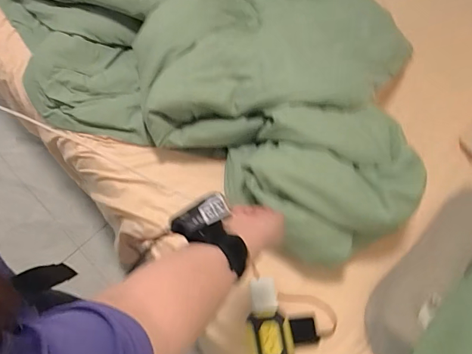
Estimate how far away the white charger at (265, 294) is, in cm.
77.1
